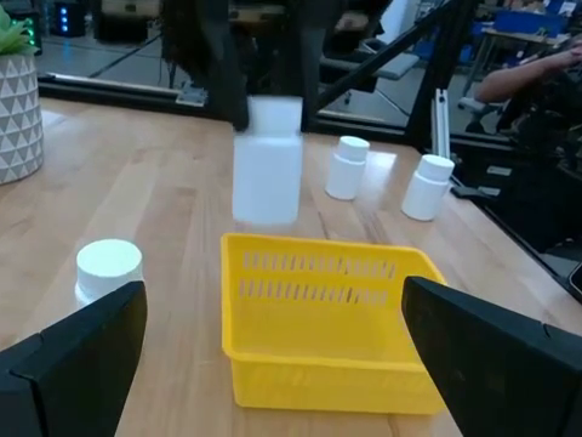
Along its own axes, the gripper should go toward the yellow basket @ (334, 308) by 7 centimeters right and 11 centimeters down.
To bring the tool in line with the round white cap @ (109, 256), nudge it left.
To be level with the round white cap @ (109, 256), the gripper must still advance 10 centimeters.
